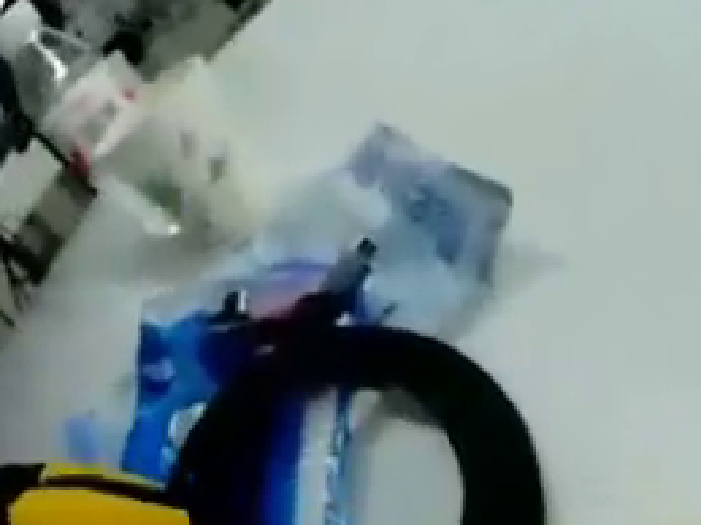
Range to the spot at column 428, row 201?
191mm
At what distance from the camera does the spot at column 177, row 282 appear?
313mm
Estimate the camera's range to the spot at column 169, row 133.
256mm
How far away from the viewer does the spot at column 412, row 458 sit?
155mm
